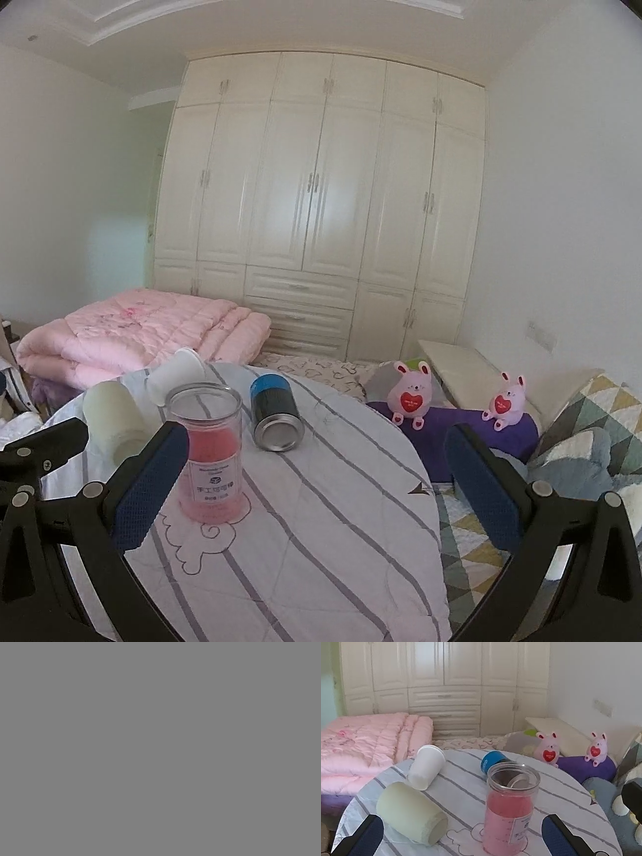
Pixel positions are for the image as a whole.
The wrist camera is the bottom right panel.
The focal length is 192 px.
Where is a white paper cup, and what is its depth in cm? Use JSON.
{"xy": [425, 771], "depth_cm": 40.0}
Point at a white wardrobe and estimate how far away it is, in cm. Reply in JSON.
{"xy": [443, 643], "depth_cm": 171.2}
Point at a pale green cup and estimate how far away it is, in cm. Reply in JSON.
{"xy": [410, 813], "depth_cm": 27.1}
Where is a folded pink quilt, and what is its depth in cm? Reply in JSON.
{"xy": [356, 752], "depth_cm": 92.3}
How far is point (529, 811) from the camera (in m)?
0.23
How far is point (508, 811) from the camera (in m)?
0.22
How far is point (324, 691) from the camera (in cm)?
259.2
